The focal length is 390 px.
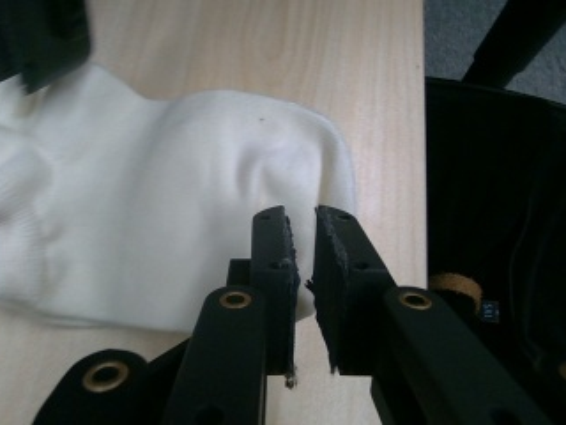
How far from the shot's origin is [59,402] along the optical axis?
49 mm

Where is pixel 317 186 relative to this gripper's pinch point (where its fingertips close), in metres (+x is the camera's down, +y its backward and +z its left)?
(-0.015, -0.005, -0.006)

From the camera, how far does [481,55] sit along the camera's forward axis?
1.416 ft

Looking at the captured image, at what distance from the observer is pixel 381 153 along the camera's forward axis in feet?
0.537

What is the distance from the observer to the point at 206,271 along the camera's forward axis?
106mm

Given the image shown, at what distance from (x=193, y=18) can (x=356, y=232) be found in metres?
0.134

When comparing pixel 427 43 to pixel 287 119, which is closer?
pixel 287 119

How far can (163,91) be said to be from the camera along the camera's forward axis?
0.509 feet

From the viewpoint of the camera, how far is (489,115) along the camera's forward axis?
0.964ft

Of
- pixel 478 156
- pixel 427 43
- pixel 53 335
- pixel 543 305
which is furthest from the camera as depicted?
pixel 427 43

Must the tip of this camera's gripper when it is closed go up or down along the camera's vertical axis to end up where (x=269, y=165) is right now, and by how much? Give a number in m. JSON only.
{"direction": "up", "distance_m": 0.022}

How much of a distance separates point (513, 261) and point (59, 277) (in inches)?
9.77

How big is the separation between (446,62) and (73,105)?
105.7 centimetres

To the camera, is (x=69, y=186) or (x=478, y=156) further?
(x=478, y=156)

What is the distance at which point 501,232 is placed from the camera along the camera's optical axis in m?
0.255

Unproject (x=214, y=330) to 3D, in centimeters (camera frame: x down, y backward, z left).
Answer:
(1.9, -6.1, 1.1)

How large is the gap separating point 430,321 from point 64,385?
57 mm

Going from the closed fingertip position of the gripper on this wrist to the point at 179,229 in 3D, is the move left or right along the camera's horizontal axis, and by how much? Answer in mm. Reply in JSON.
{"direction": "left", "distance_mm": 38}

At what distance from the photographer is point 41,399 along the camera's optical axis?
0.117m

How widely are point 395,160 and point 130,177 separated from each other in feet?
0.348

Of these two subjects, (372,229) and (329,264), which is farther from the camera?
(372,229)

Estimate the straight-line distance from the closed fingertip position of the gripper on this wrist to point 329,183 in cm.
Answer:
2.0

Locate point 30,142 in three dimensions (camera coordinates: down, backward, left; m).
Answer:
(-0.024, -0.129, 0.087)

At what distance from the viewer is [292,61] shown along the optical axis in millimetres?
170

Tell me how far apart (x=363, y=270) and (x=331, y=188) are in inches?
1.94

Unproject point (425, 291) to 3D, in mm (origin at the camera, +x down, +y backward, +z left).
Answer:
(15, -73, -27)

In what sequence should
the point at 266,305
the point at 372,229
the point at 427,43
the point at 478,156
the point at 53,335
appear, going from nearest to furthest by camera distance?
1. the point at 266,305
2. the point at 53,335
3. the point at 372,229
4. the point at 478,156
5. the point at 427,43
